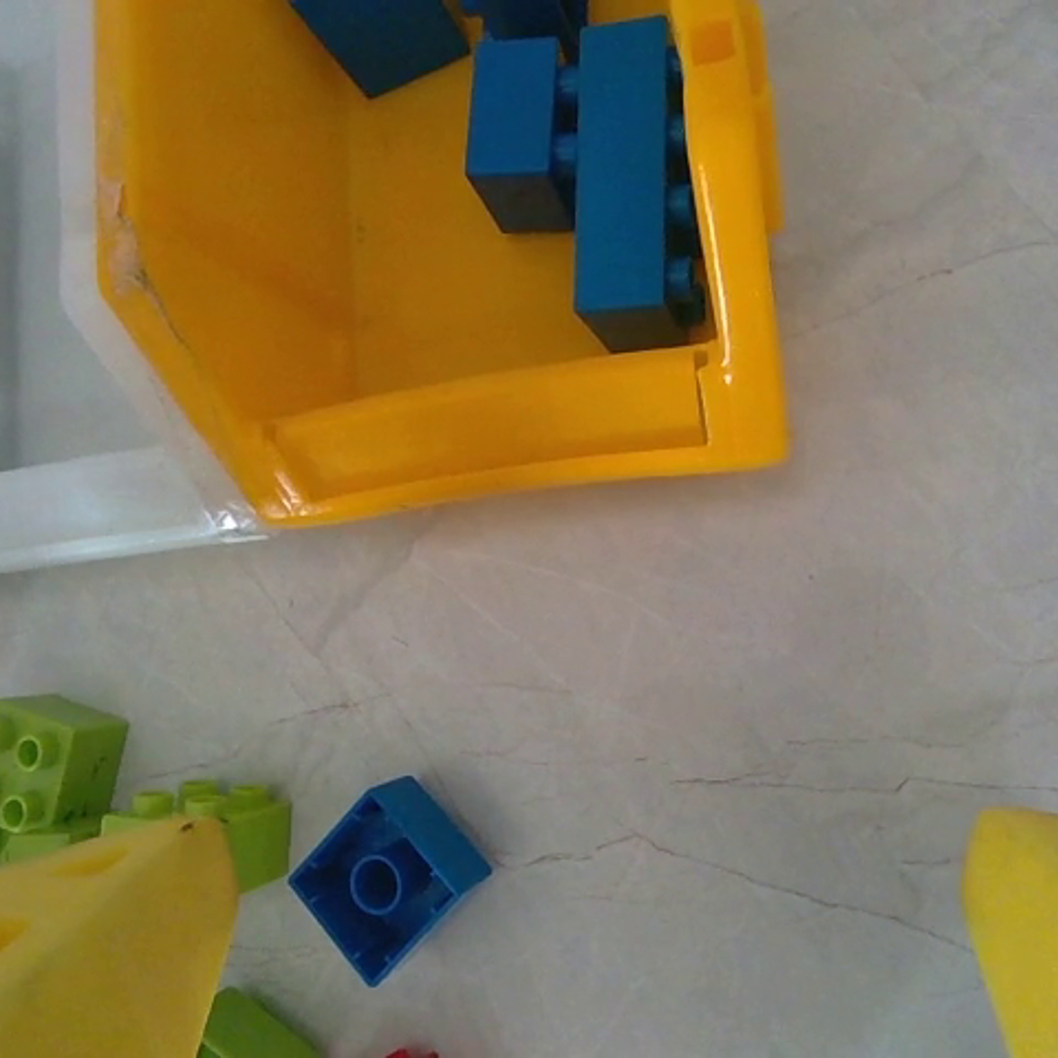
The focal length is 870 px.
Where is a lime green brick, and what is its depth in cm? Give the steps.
Position in the image: (49, 750)
Endpoints: (26, 832), (59, 698)
Apparent size = sqrt((59 - 26)^2 + (832 - 698)^2) = 138 px
Real size ≈ 3.7 cm
Distance = focal length * real size / apparent size = 870 * 3.7 / 138 = 23.3 cm
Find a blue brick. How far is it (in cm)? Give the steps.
Position in the image: (397, 865)
Endpoints: (328, 931), (446, 816)
Apparent size = sqrt((446 - 328)^2 + (931 - 816)^2) = 165 px
Real size ≈ 3.6 cm
Distance = focal length * real size / apparent size = 870 * 3.6 / 165 = 19.0 cm
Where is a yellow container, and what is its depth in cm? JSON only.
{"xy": [378, 353], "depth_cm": 22.8}
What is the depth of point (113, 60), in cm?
16.5
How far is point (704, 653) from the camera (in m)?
0.20
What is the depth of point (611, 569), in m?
0.21
